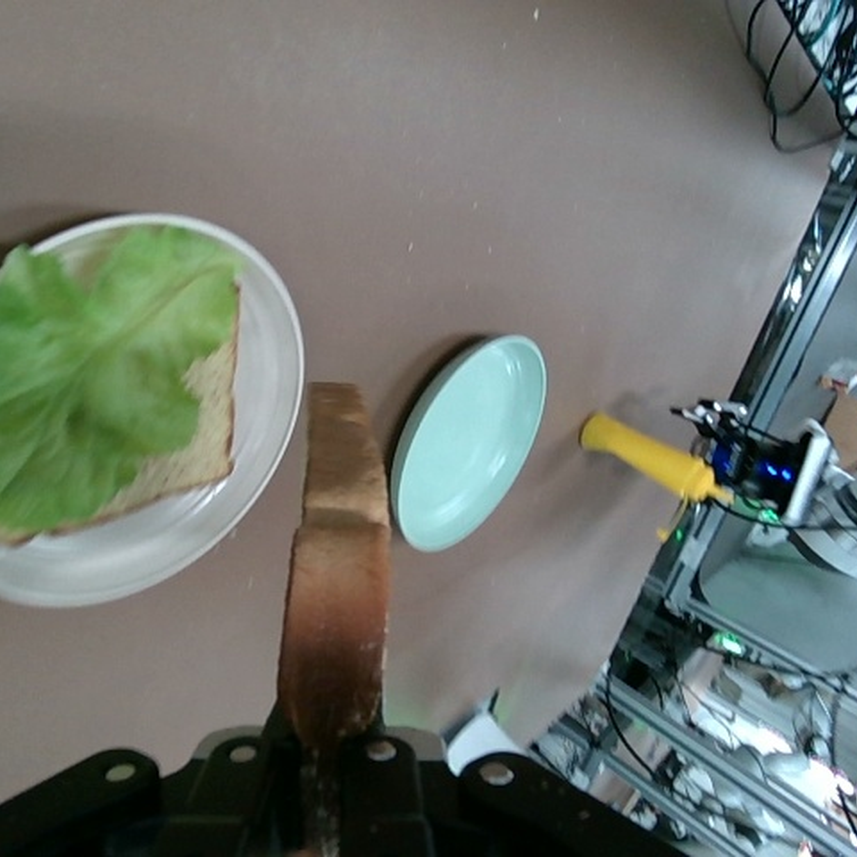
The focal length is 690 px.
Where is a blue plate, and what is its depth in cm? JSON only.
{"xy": [474, 420], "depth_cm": 62.3}
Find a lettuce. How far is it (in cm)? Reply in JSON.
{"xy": [66, 391], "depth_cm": 29.5}
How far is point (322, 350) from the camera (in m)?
0.451
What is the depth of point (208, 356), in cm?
35.6
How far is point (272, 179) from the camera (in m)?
0.367
